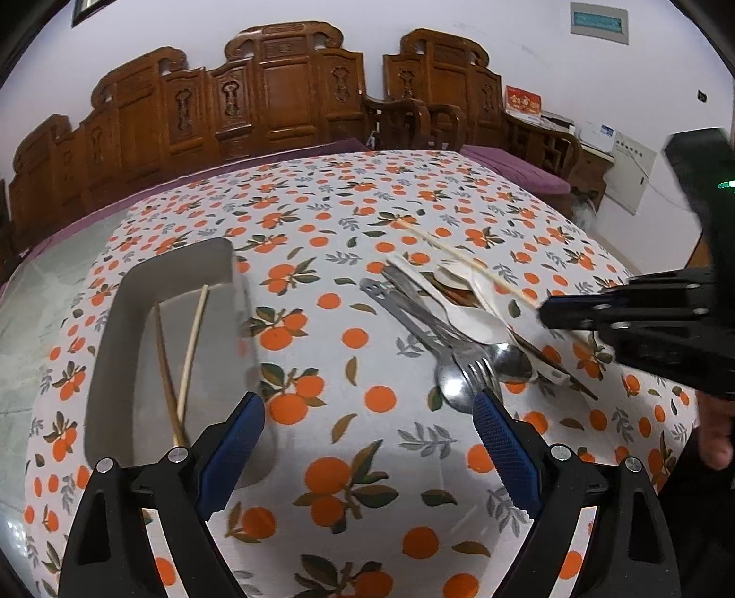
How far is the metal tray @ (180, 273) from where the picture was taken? ~24.6 cm
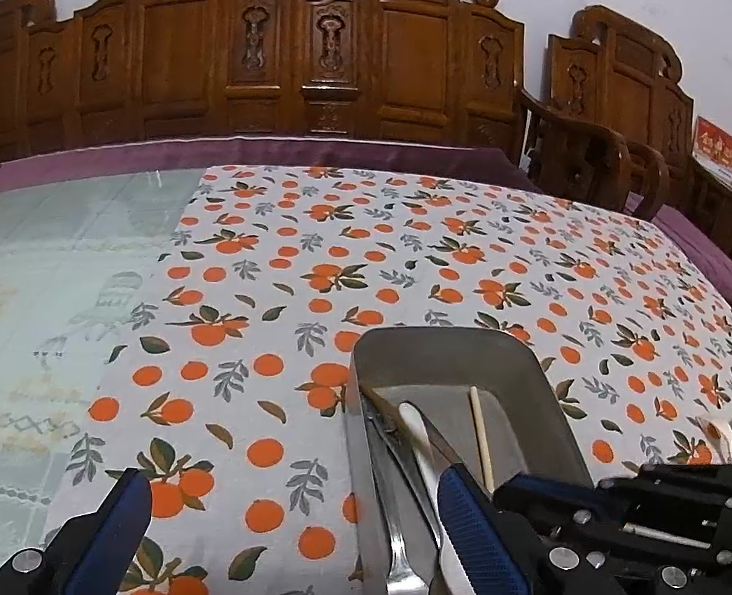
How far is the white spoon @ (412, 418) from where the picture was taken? ~25.4 cm
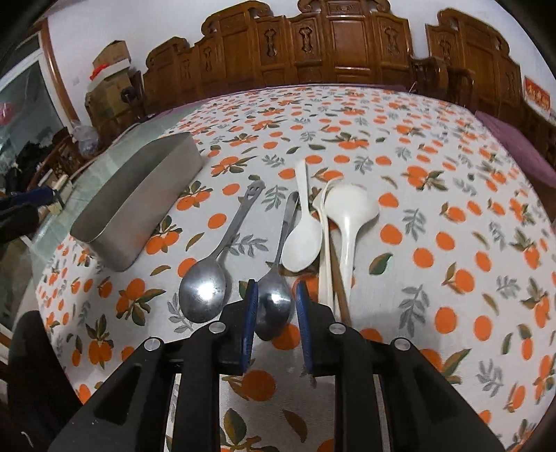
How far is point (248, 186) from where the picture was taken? ~23.4 cm
